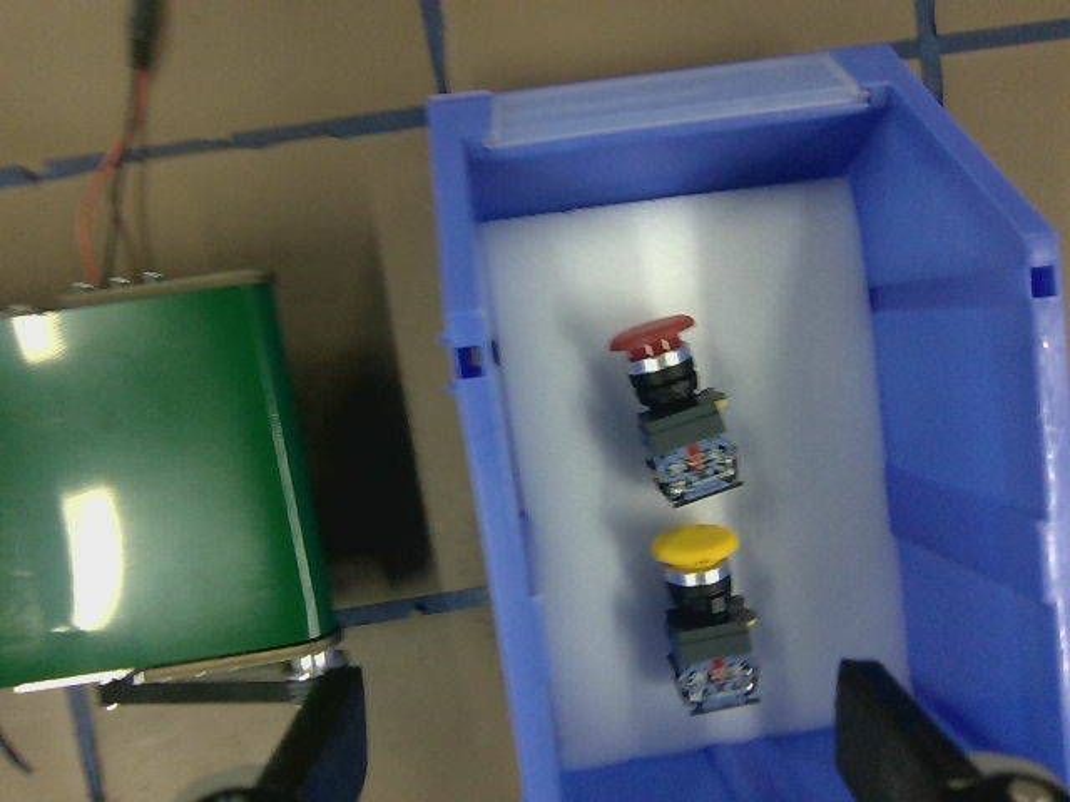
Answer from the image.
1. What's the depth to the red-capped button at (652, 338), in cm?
About 32.4 cm.
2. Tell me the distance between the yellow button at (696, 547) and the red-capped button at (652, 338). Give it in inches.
About 3.7 in.
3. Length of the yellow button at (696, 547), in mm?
About 38 mm.
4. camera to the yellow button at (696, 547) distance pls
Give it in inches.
About 13.4 in.
